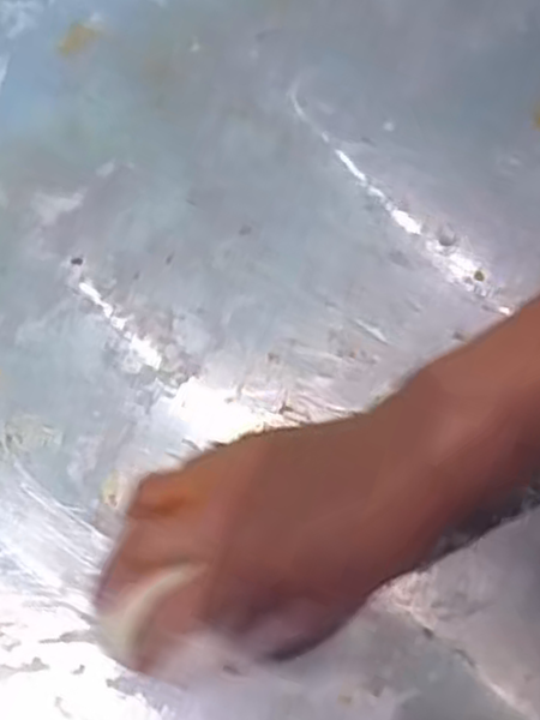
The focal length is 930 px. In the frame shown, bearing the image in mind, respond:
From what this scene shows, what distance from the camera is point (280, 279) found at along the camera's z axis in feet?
1.56

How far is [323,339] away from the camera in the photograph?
47.1 cm

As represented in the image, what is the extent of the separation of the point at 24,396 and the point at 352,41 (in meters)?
0.27

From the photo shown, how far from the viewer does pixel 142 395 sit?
0.45 metres

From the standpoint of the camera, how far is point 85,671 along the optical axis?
405 millimetres

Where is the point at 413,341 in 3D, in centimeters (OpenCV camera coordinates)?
(7.1, -0.9, 47.9)

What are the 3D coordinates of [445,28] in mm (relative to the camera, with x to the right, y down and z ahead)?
(98, -187, 539)

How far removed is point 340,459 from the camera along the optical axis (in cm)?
36.0

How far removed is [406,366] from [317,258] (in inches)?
2.82

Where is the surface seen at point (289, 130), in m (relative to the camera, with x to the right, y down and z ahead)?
(0.010, -0.125, 0.508)

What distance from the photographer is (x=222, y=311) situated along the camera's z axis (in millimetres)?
468

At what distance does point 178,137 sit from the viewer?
49.6 centimetres

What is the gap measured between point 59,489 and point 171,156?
0.19 m

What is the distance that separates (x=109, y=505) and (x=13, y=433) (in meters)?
0.06

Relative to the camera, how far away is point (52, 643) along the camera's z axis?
407mm

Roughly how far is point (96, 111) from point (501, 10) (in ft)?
0.78

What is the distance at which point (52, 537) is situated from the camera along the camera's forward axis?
1.380 feet

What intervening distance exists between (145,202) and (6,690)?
24.7 centimetres

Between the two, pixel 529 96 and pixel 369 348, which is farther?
pixel 529 96
